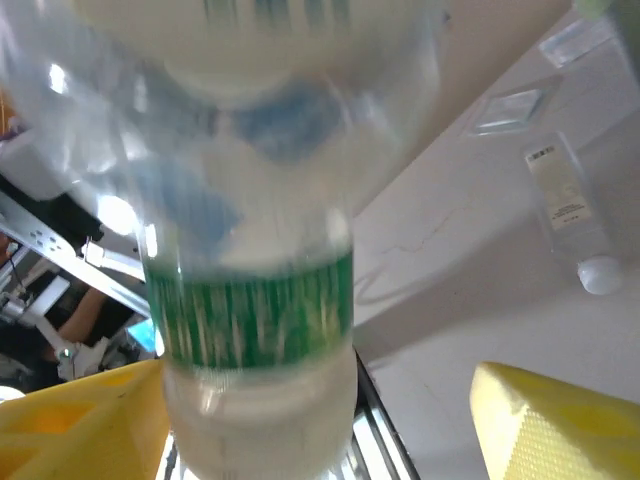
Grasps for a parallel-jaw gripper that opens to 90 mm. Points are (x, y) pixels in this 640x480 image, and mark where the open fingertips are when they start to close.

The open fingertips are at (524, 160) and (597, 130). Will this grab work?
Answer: No

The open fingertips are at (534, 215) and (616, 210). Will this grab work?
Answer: Yes

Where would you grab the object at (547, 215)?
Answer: [[537, 223], [608, 196]]

